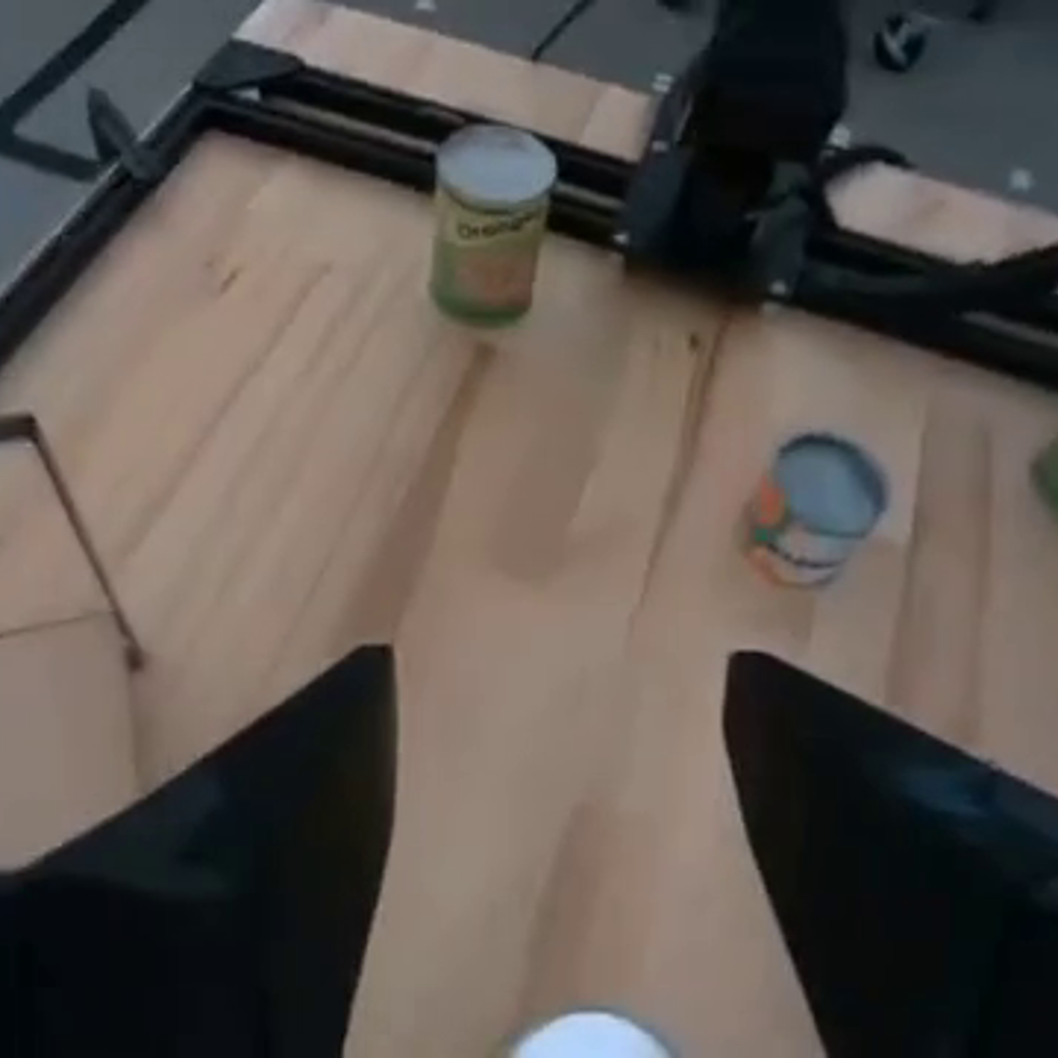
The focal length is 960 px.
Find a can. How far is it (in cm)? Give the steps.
Pixel: (495, 163)
Edge pixels: (466, 318), (505, 128)
Apparent size = √((505 - 466)² + (318 - 128)²) = 194 px
Actual size ≈ 11.3 cm
Depth = focal length · actual size / apparent size = 960 · 11.3 / 194 = 55.9 cm
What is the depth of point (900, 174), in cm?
73.6
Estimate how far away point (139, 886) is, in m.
0.057
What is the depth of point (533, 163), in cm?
54.1
